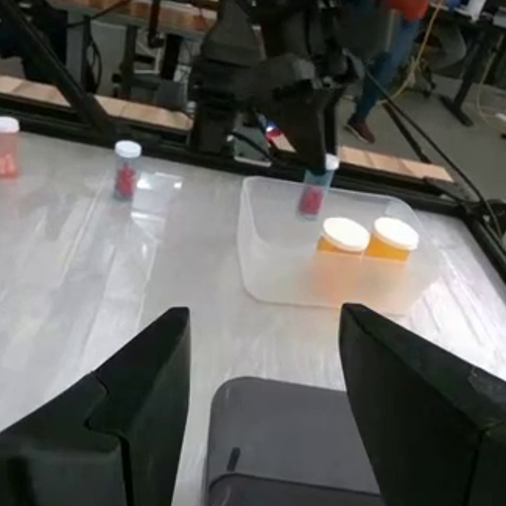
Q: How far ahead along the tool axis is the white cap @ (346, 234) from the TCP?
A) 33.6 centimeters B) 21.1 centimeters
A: A
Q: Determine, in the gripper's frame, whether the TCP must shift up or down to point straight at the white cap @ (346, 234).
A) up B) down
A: B
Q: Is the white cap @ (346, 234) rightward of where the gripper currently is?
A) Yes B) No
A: A
